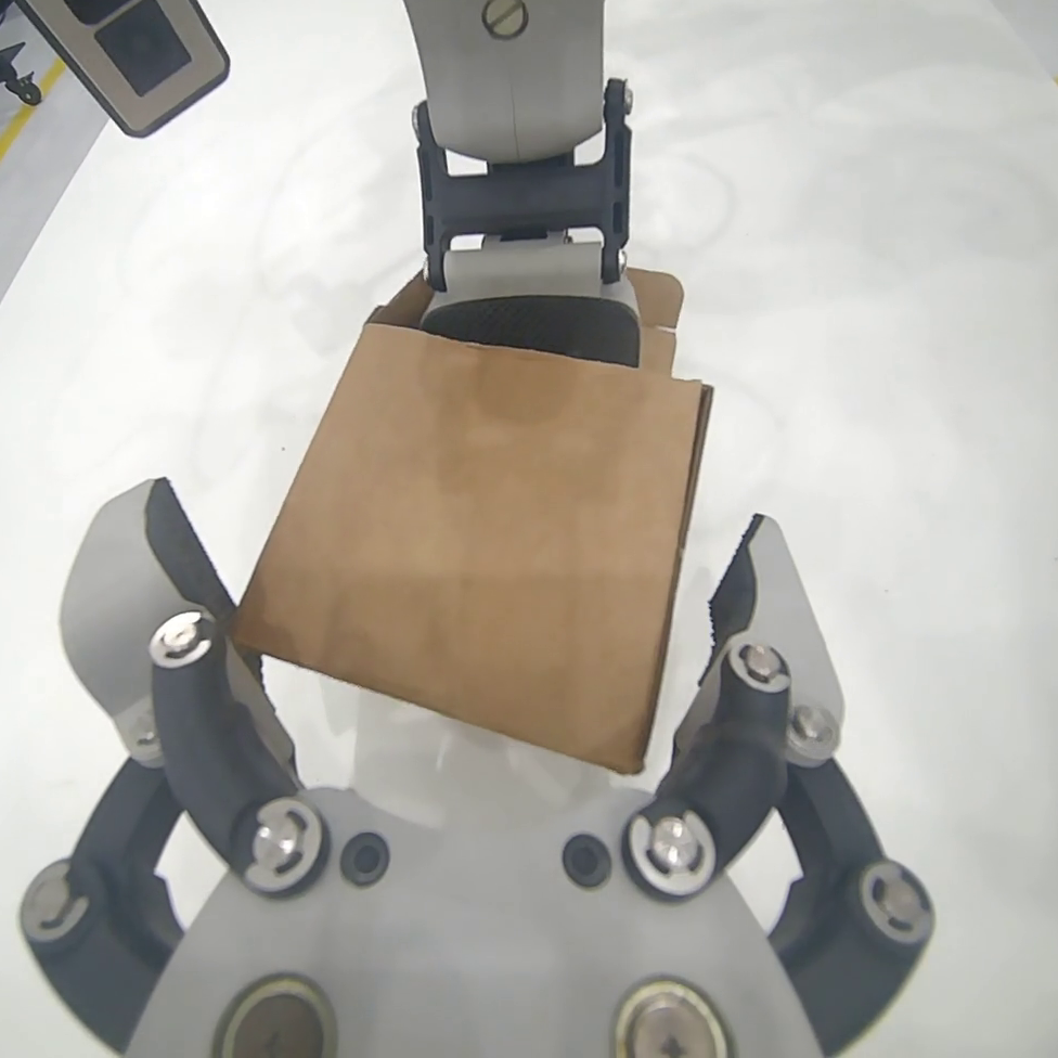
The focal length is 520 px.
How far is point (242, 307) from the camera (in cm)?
24.7
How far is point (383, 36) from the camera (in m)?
0.332
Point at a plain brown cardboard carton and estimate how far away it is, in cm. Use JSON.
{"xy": [473, 551], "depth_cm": 9.5}
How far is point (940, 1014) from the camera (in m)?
0.118
